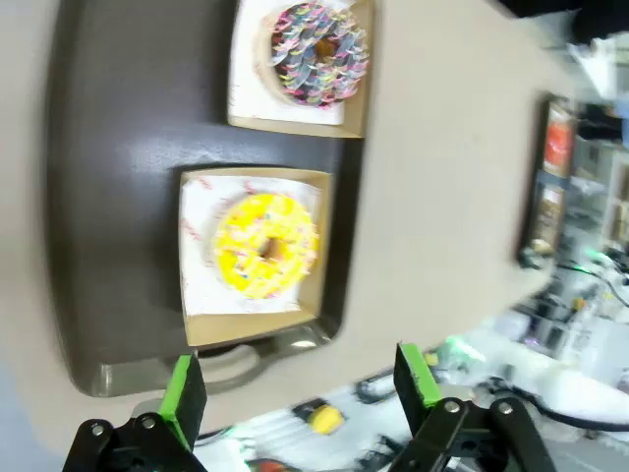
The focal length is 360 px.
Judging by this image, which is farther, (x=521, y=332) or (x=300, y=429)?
(x=521, y=332)

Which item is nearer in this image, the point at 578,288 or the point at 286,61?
the point at 286,61

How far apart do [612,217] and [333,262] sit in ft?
7.823

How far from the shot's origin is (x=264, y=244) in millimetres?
298

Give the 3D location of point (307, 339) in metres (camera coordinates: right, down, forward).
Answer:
(-0.007, 0.108, 0.381)

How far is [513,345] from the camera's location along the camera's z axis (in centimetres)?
87.1

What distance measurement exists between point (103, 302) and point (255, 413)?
0.746ft

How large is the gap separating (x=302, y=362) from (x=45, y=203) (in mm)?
322

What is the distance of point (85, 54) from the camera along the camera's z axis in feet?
0.666

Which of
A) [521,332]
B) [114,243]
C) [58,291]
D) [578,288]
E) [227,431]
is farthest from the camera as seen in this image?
[521,332]

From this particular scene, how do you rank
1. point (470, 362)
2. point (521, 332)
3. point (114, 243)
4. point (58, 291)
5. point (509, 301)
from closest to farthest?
point (58, 291)
point (114, 243)
point (509, 301)
point (470, 362)
point (521, 332)

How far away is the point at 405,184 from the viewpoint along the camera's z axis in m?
0.424

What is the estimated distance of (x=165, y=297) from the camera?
0.293 metres

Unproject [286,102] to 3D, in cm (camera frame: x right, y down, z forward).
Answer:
(-2.4, -12.3, 29.9)

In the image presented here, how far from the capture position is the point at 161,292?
290 mm

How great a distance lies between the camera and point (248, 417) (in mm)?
385

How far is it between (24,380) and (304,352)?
0.311m

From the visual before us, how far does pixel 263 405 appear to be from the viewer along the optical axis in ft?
1.292

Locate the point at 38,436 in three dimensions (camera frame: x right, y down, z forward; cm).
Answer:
(-27.8, 19.7, 24.0)

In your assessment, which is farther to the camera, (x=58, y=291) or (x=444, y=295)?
(x=444, y=295)

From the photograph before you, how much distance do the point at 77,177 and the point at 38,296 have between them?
0.104 m

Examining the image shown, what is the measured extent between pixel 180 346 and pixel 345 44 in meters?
0.313

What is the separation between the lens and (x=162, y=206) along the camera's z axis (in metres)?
0.272
